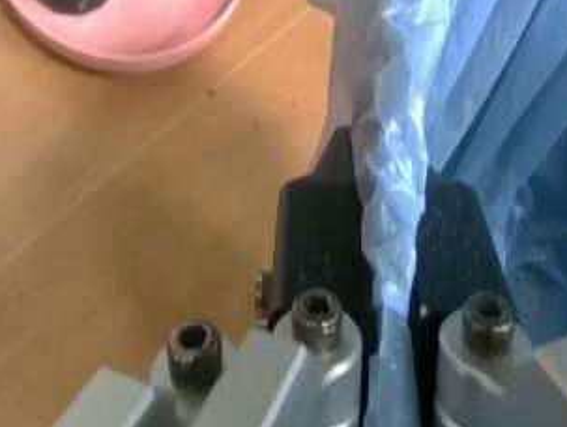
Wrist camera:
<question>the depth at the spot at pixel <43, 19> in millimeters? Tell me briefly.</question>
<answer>Roughly 462 mm.</answer>
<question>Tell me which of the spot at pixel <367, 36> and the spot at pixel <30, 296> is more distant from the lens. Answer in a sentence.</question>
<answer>The spot at pixel <30, 296> is the more distant one.</answer>
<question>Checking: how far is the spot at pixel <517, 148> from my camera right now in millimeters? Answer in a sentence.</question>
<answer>The spot at pixel <517, 148> sits about 227 mm away.</answer>
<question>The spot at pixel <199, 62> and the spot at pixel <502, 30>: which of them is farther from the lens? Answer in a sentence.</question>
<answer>The spot at pixel <199, 62> is deeper.</answer>
